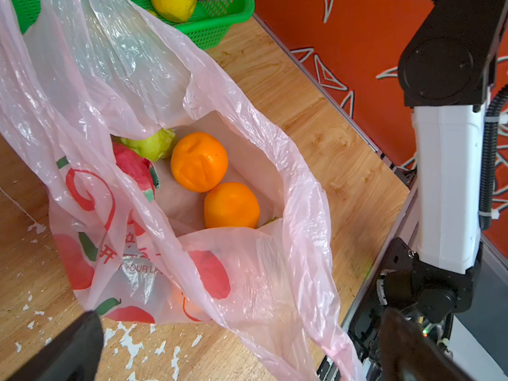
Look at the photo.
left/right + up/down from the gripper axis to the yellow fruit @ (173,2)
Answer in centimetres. 9.3 centimetres to the left, 10.2 centimetres up
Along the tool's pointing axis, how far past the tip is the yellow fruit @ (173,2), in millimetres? 417 millimetres
